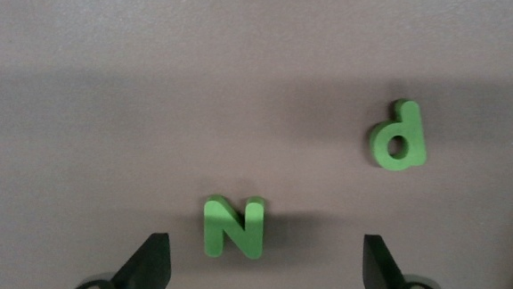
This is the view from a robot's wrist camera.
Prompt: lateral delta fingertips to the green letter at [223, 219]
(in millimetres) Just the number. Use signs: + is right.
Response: -22

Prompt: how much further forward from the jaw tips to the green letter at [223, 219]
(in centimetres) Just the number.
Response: 0.8

